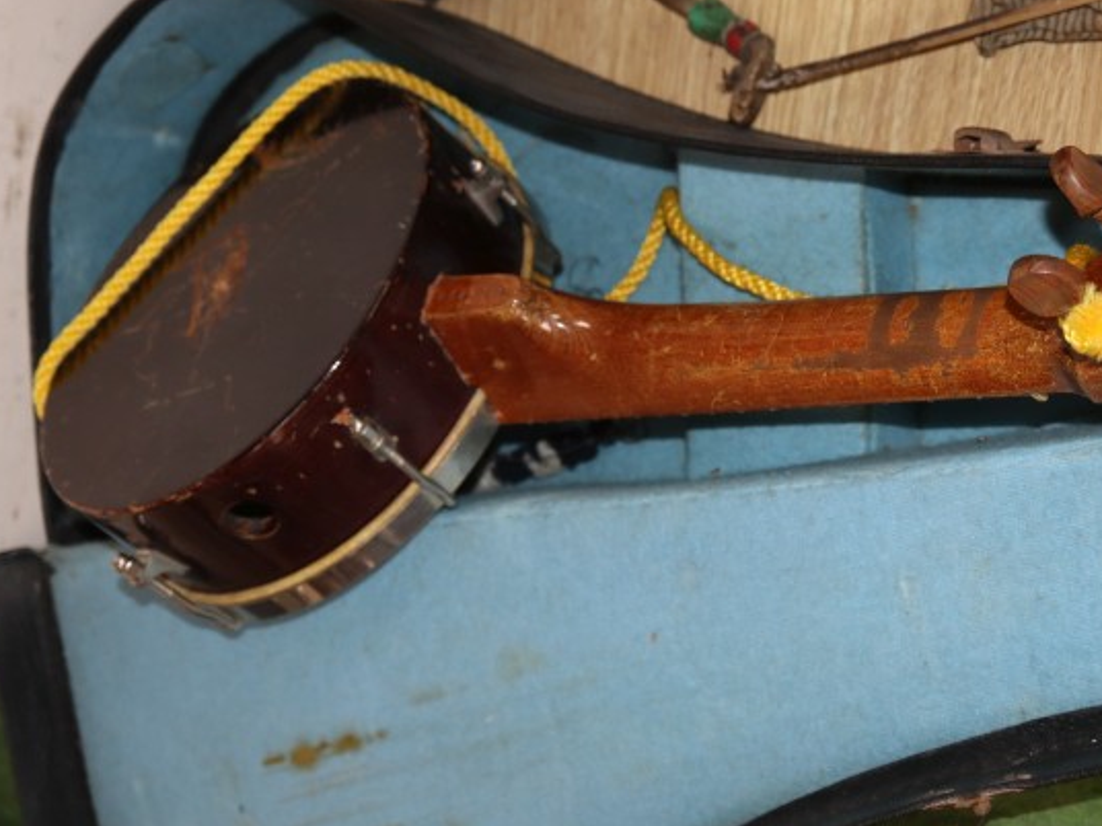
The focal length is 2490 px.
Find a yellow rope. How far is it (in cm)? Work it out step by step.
Pixel: (223, 175)
Edge pixels: (33, 372), (416, 77)
Apparent span = √((416 − 33)² + (372 − 77)²) = 483 px
True span ≈ 19.6 cm
Distance from the camera = focal length × true span ÷ apparent span = 2490 × 19.6 ÷ 483 = 101.0 cm
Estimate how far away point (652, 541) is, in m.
0.958
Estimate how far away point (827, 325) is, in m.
0.872
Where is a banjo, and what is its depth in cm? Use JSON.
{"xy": [467, 333], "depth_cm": 94.4}
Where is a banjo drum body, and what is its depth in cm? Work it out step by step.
Pixel: (290, 362)
Edge pixels: (151, 580), (443, 128)
Apparent span = √((443 − 151)² + (580 − 128)²) = 538 px
True span ≈ 21.1 cm
Distance from the camera = focal length × true span ÷ apparent span = 2490 × 21.1 ÷ 538 = 97.7 cm
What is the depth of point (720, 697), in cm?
94.5
